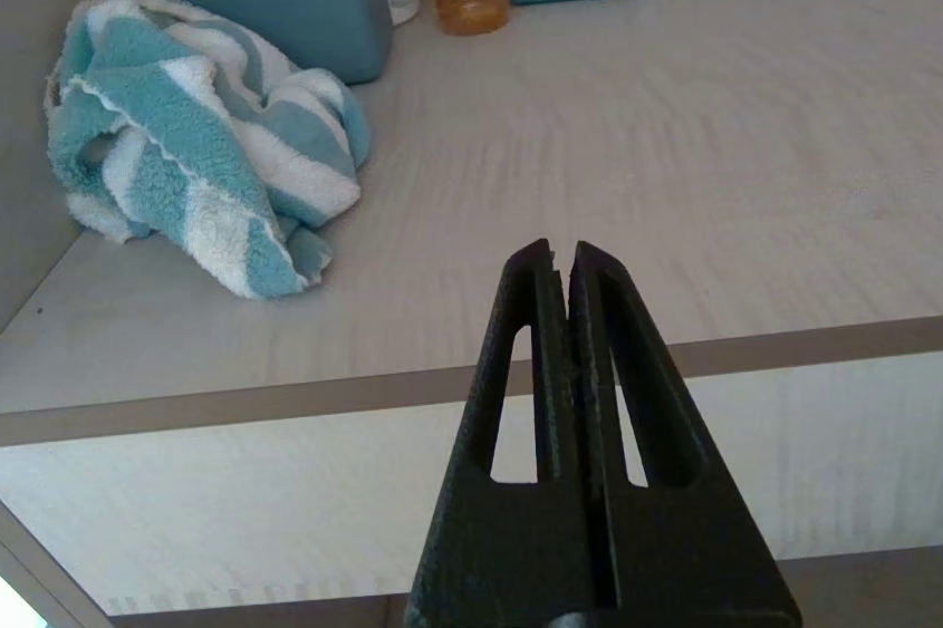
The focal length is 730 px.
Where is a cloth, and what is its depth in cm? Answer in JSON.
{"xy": [209, 141], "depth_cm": 33.9}
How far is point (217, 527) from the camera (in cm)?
34.3
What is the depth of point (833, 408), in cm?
29.9
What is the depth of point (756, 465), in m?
0.319
